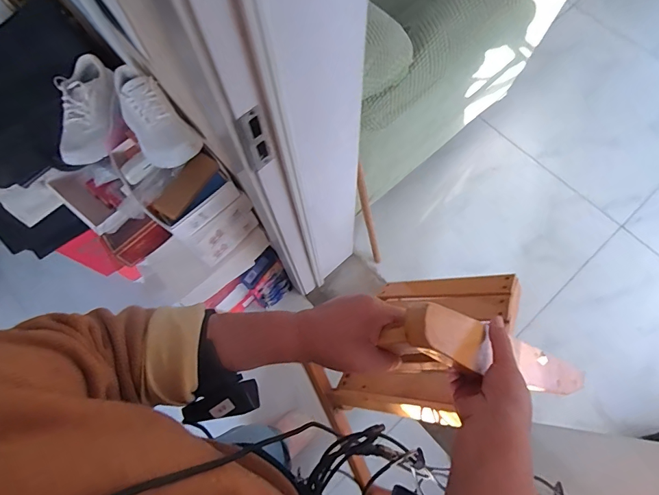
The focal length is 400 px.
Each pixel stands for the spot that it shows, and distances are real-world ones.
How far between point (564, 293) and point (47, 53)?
165.5cm

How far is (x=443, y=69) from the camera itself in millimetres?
960

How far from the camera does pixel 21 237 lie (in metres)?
1.02

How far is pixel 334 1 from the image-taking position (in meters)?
0.54

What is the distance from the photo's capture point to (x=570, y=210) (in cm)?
149.3

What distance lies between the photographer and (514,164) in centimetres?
154.5

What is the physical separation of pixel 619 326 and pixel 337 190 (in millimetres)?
1063

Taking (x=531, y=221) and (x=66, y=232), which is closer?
(x=66, y=232)

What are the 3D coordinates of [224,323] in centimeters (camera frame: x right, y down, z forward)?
(-10.5, 7.6, 40.0)

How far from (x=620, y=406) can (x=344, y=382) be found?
3.816ft

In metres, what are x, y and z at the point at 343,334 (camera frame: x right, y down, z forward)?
(0.014, 0.084, 0.386)

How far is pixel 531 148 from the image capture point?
5.305ft

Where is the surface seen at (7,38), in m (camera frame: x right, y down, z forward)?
(-0.741, -0.482, 0.920)

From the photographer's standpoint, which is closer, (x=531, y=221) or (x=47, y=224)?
(x=47, y=224)

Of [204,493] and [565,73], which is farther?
[565,73]

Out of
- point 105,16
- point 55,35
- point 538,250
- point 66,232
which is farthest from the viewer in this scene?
point 538,250

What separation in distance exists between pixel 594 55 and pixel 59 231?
2042 millimetres

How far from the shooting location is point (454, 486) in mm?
345

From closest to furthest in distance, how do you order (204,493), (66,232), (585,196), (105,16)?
(204,493), (105,16), (66,232), (585,196)

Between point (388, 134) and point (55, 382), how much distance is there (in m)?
0.87

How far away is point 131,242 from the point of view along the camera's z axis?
1.03 m

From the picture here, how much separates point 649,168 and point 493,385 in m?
1.61

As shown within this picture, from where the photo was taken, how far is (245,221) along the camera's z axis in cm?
94.1
